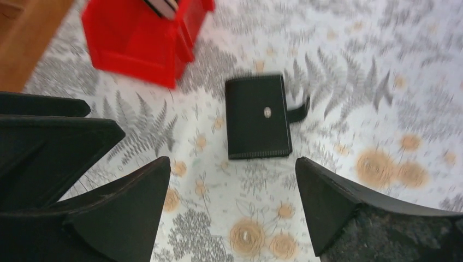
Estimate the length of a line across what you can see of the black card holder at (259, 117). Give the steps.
Actual span ≈ 10.4 cm
Edges: (265, 74), (270, 156)
Span in the image = √((270 − 265)² + (156 − 74)²) = 82 px
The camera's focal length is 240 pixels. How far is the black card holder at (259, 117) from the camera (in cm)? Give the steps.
Distance from the camera = focal length × actual span ÷ span in the image = 240 × 10.4 ÷ 82 = 30.4 cm
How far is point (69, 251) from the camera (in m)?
0.061
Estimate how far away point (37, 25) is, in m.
0.336
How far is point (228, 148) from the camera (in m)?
0.282
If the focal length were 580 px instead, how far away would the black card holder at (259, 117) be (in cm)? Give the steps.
Distance from the camera = focal length × actual span ÷ span in the image = 580 × 10.4 ÷ 82 = 73.6 cm
